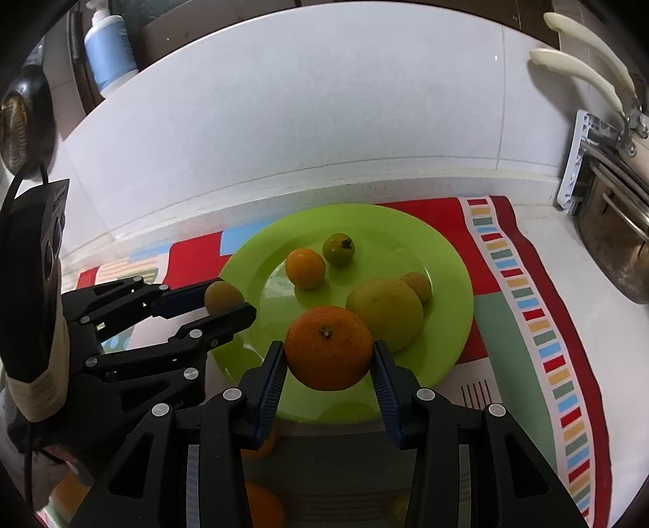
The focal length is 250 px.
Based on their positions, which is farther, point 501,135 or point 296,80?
point 501,135

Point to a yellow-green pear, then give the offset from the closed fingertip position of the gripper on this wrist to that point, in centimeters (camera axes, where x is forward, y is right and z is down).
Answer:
(385, 313), offset (1.1, 3.2, -1.7)

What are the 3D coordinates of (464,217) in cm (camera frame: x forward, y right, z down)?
(24.2, 15.0, -6.8)

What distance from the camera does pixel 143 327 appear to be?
22.1 centimetres

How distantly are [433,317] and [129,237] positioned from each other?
16.23 inches

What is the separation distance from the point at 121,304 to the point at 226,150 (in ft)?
0.648

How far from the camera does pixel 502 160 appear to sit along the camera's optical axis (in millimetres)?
236

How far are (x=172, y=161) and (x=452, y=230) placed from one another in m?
0.330

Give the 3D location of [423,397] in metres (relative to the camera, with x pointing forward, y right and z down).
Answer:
(0.070, 0.031, 0.038)

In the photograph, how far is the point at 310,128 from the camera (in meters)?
0.224

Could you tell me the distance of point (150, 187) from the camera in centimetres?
25.3

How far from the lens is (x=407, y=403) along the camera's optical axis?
0.070 m

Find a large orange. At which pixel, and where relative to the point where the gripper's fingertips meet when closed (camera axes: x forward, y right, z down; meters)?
(327, 353), offset (-0.031, -0.001, -0.006)

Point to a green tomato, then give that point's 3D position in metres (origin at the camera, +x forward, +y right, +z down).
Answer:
(339, 249), at (0.212, 0.009, -0.025)

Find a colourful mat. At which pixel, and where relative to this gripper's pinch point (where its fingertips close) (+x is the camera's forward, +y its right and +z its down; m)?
(540,325), offset (0.024, 0.179, 0.003)

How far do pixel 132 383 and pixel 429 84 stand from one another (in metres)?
0.324

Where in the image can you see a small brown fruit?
(418, 286)

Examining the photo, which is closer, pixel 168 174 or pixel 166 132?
pixel 166 132

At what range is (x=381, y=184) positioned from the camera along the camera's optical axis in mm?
257

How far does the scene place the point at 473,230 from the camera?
23.5 cm

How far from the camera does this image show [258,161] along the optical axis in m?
0.248
